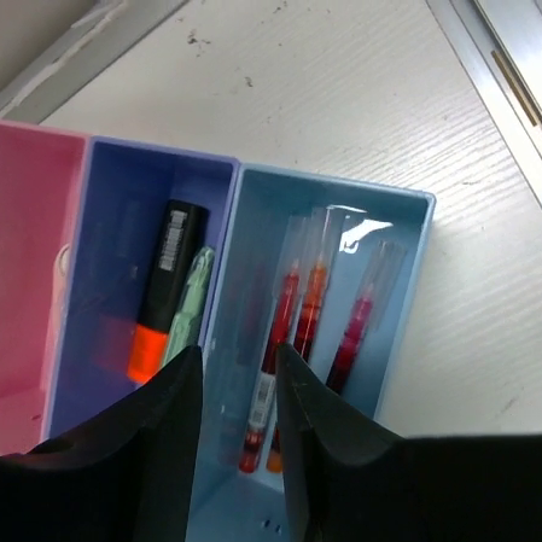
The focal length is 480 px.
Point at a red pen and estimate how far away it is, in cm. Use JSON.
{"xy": [286, 290], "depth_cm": 24.4}
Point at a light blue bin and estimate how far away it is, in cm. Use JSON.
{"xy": [238, 528], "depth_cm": 22.2}
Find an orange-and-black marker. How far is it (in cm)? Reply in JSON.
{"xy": [179, 240], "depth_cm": 25.9}
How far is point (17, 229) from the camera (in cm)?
27.1
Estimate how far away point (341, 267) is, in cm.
23.8
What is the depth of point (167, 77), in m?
0.276
